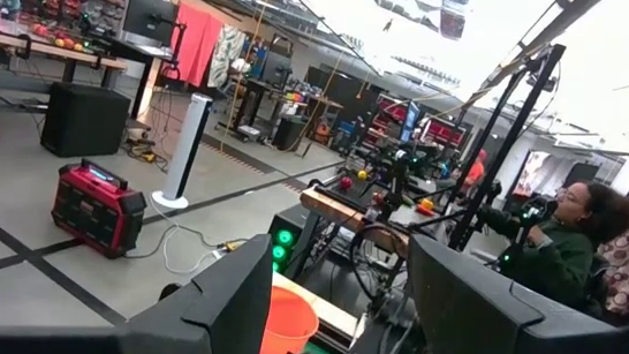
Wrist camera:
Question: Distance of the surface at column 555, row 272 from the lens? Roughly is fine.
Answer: 1.7 m

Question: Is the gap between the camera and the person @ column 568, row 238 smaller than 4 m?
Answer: yes

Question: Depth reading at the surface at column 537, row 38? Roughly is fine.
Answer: 2.8 m

